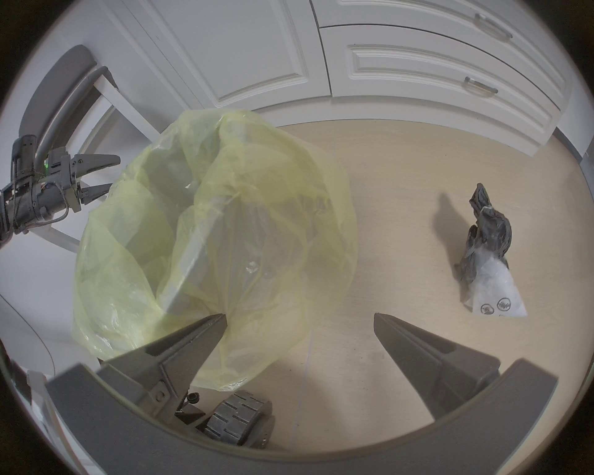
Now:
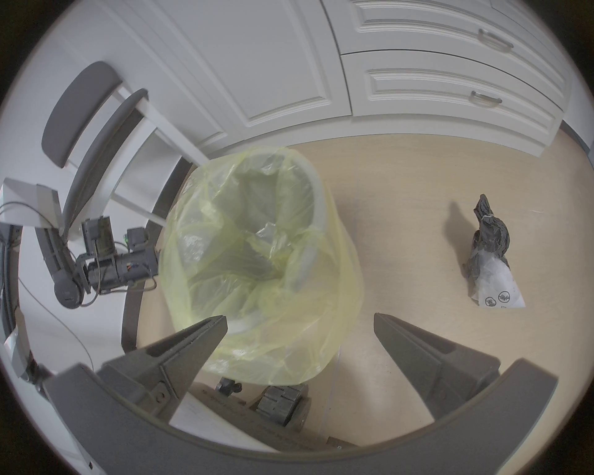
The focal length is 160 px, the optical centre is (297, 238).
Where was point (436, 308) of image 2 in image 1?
[422, 315]
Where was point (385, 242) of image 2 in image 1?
[363, 236]
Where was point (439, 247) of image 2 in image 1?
[427, 243]
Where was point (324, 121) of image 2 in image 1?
[300, 102]
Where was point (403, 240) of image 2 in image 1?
[384, 234]
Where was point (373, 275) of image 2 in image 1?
[348, 275]
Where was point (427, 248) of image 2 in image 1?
[413, 244]
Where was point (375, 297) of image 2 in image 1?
[350, 301]
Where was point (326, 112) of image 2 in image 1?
[303, 91]
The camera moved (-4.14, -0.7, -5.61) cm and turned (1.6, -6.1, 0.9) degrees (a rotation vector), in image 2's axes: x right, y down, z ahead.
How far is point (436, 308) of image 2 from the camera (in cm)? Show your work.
Match in image 1: (422, 315)
Lens distortion: too large to triangulate
Estimated depth ≈ 23.6 cm
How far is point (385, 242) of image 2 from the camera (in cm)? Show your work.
Match in image 1: (363, 236)
Lens distortion: too large to triangulate
Estimated depth ≈ 32.3 cm
